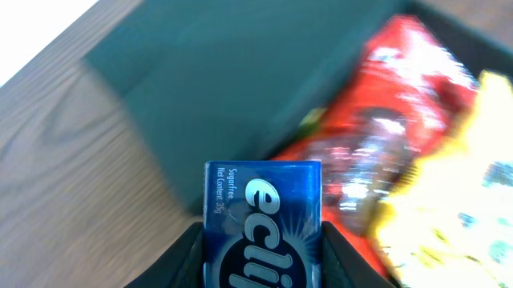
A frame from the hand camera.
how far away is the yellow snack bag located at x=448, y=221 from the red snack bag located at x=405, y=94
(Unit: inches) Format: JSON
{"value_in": 3.2}
